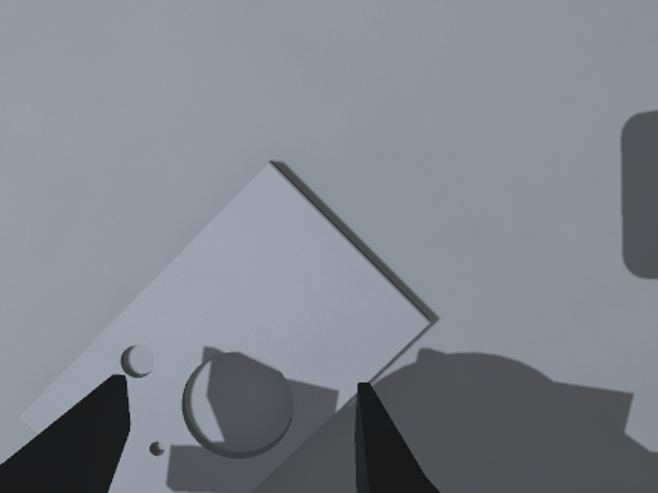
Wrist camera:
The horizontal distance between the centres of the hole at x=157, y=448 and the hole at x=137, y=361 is 2.6 centimetres.
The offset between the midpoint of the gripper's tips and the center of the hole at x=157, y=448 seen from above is 3.8 centimetres.
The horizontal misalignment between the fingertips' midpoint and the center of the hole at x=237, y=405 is 1.4 centimetres.
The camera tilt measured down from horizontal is 82 degrees.
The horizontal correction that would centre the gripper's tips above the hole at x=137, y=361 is 3.3 centimetres.
